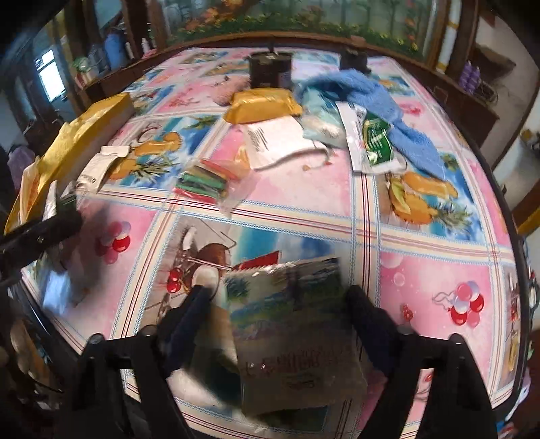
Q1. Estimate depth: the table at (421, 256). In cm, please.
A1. approx. 13.0 cm

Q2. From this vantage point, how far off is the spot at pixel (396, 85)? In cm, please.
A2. approx. 28.8 cm

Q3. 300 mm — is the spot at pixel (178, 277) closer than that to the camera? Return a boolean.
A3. true

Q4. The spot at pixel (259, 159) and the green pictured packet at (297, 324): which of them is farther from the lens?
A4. the spot at pixel (259, 159)

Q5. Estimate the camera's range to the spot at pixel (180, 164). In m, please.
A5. approx. 0.179 m

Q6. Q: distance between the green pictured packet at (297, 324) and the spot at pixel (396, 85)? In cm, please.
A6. approx. 45.7 cm

